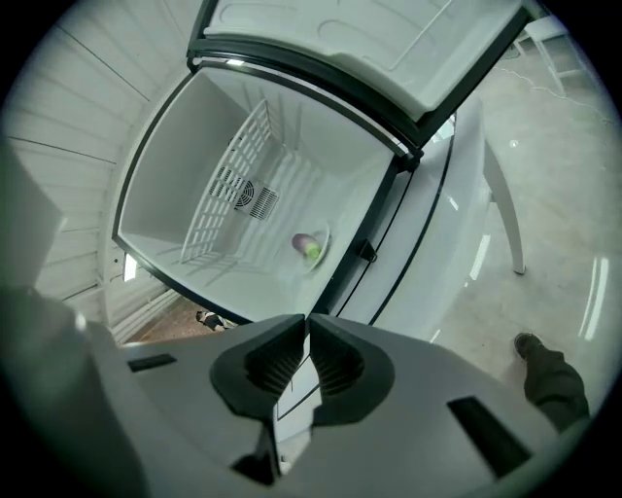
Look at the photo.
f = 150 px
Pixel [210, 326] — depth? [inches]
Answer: 75.8
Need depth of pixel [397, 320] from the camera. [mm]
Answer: 145
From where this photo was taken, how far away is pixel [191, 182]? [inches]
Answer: 12.3
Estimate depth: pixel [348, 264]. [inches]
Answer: 9.4
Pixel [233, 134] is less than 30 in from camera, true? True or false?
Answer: True.
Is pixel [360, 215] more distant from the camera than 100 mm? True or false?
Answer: True.
